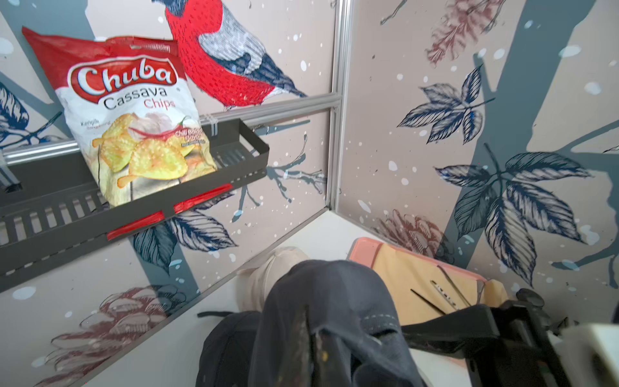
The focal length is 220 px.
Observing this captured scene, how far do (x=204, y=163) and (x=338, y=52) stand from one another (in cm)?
55.5

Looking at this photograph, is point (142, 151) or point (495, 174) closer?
point (142, 151)

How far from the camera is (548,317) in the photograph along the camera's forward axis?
1.436 ft

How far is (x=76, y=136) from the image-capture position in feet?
0.966

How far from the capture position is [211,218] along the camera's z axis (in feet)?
1.950

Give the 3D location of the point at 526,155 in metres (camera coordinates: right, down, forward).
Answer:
(0.497, -0.072, 0.492)

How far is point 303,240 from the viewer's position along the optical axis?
764mm

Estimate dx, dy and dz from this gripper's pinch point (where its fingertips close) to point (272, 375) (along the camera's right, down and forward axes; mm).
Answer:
(-18, 40, 17)

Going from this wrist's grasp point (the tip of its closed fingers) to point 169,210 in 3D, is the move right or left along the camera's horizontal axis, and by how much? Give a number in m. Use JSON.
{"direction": "left", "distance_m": 0.212}

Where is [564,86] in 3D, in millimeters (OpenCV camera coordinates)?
(500, -186, 422)

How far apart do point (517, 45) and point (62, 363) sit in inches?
43.23

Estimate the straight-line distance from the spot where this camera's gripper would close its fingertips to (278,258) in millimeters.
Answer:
474

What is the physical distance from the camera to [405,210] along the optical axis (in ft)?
2.454

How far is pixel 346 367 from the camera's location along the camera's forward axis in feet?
0.215

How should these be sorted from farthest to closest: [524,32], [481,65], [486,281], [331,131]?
[331,131], [486,281], [481,65], [524,32]

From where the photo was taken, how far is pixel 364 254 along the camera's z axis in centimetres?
69.8

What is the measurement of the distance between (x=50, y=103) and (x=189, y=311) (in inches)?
18.70

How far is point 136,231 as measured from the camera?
314 mm

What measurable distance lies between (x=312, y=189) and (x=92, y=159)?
0.678 meters

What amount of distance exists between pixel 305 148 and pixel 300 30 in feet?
1.088

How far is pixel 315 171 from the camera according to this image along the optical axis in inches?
34.50

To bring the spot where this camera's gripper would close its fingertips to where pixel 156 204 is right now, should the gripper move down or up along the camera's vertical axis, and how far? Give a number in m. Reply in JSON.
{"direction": "up", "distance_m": 0.030}

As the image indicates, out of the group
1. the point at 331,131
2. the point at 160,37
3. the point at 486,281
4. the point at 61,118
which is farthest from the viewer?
the point at 331,131

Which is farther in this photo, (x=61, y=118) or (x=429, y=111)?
(x=429, y=111)

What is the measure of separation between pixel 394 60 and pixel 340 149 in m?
0.323

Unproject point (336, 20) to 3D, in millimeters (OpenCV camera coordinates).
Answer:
(84, -473, 649)
